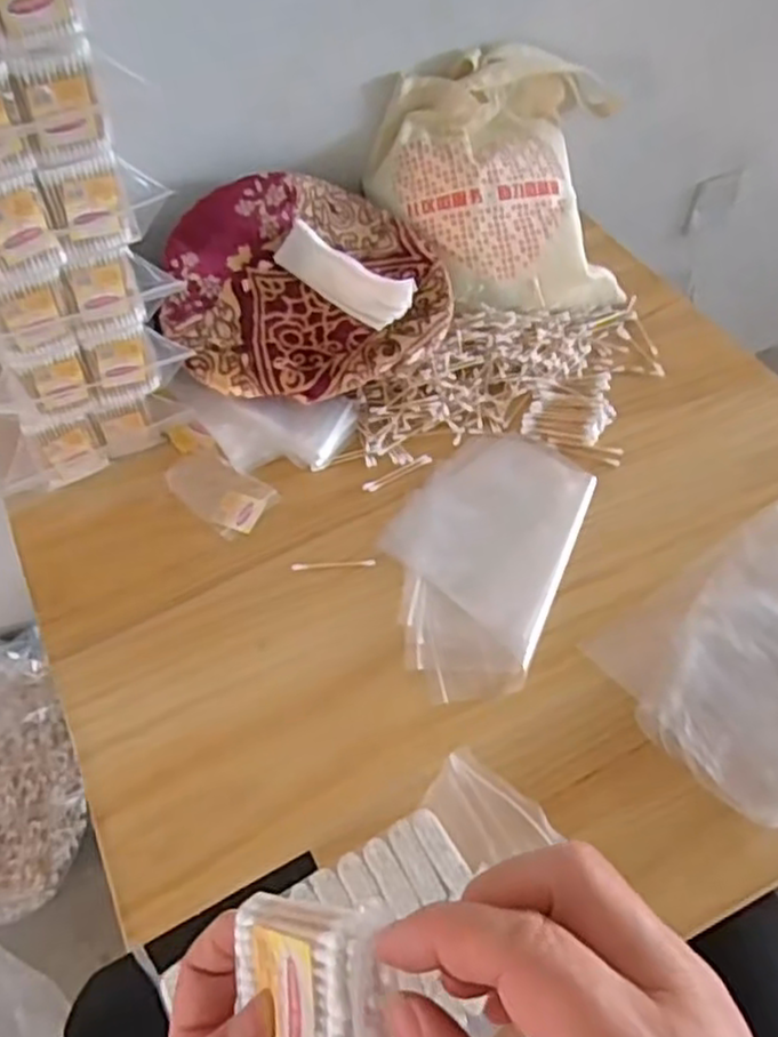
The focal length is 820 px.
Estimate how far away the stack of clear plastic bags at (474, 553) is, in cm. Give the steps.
Edge pixels: (537, 442), (438, 702)
Real span ≈ 24.9 cm
Apparent span = √((537 − 438)² + (702 − 442)²) = 278 px
Distance = focal length × real span ÷ apparent span = 820 × 24.9 ÷ 278 = 73.4 cm
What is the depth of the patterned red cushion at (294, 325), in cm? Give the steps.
Edge pixels: (158, 312), (453, 312)
Real span ≈ 30.1 cm
Apparent span = 453 − 158 = 295 px
Distance = focal length × real span ÷ apparent span = 820 × 30.1 ÷ 295 = 83.7 cm
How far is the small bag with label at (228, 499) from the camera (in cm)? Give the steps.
Edge pixels: (175, 462), (260, 519)
Real span ≈ 9.9 cm
Apparent span = √((260 − 175)² + (519 − 462)²) = 102 px
Distance = focal length × real span ÷ apparent span = 820 × 9.9 ÷ 102 = 79.6 cm
